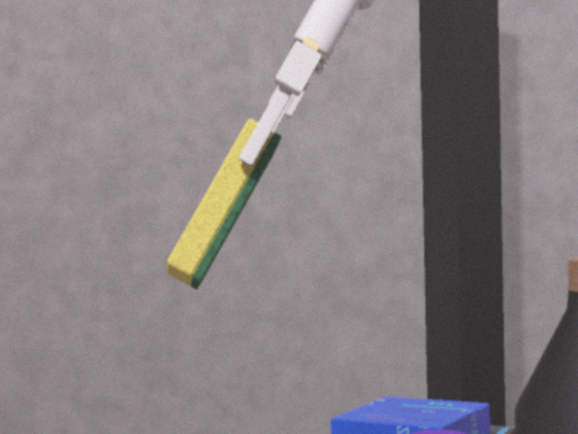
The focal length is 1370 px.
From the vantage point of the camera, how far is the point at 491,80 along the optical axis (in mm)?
2815

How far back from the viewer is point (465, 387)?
282.0 cm

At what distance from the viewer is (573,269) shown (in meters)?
0.699

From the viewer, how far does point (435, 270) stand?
2900 mm

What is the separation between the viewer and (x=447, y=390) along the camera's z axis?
2.871m

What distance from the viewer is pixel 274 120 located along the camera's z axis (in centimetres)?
90.7

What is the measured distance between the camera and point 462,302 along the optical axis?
281.0cm

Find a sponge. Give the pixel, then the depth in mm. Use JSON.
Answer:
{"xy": [219, 210], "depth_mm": 914}

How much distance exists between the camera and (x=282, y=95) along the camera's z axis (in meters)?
0.909
